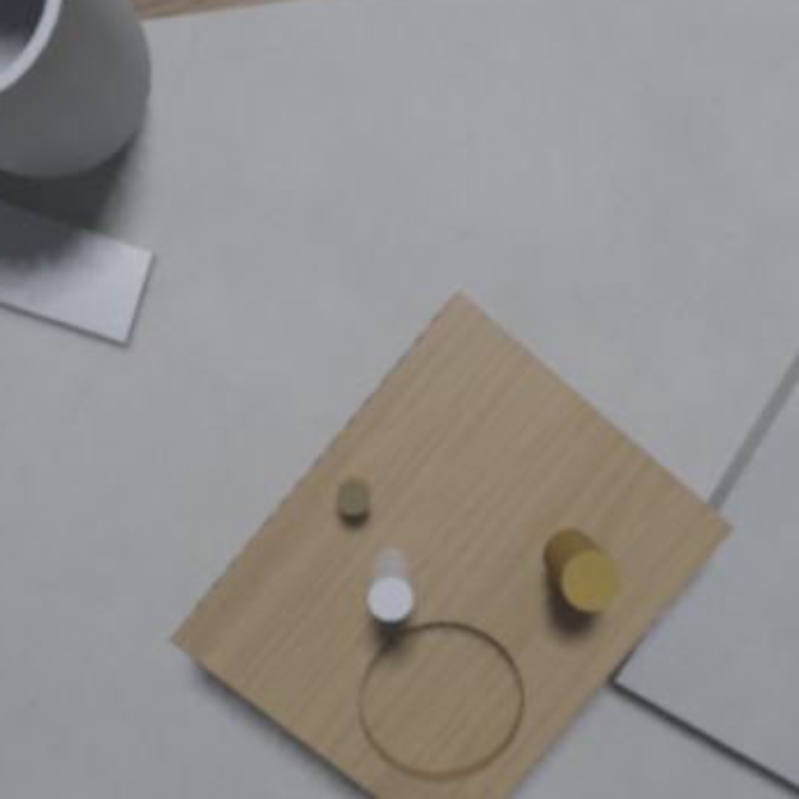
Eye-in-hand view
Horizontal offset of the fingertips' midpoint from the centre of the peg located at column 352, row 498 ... 3.4 cm
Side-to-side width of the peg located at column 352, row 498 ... 1.0 cm
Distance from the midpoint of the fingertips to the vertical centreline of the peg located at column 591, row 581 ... 4.1 cm
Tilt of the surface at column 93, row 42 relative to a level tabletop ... 90 degrees
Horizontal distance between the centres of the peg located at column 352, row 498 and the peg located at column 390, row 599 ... 2.5 cm
